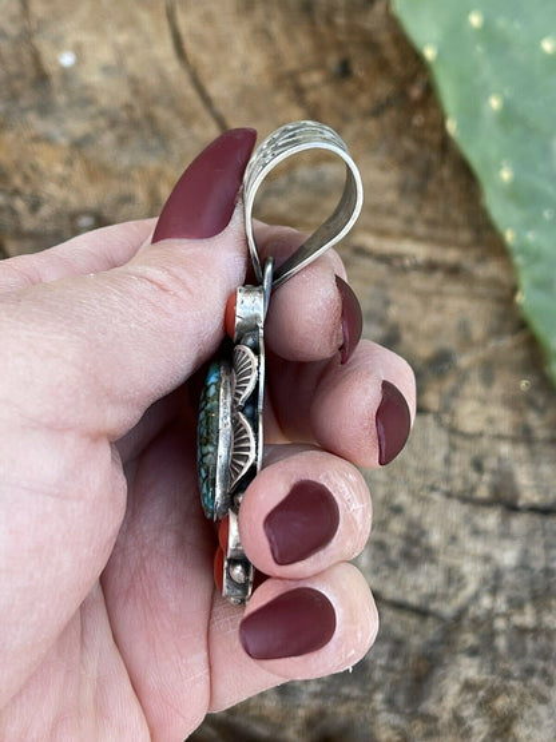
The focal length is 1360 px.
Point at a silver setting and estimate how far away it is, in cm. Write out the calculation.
Location: (251, 334)
Opposite edges: (223, 591), (312, 122)
Size in the image = √((312 − 223)² + (591 − 122)²) = 477 px
Actual size ≈ 5.5 cm
Distance from the camera = focal length × actual size / size in the image = 1360 × 5.5 / 477 = 15.7 cm
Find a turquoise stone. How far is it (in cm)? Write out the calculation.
Location: (209, 437)
Opposite edges: (206, 515), (213, 361)
Size in the image = √((213 − 206)² + (515 − 361)²) = 154 px
Actual size ≈ 1.8 cm
Distance from the camera = focal length × actual size / size in the image = 1360 × 1.8 / 154 = 15.9 cm
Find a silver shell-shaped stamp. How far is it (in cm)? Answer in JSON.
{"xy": [241, 449], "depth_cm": 15.3}
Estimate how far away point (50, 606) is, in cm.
15.0
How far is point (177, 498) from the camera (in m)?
0.18
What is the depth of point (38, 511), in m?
0.15
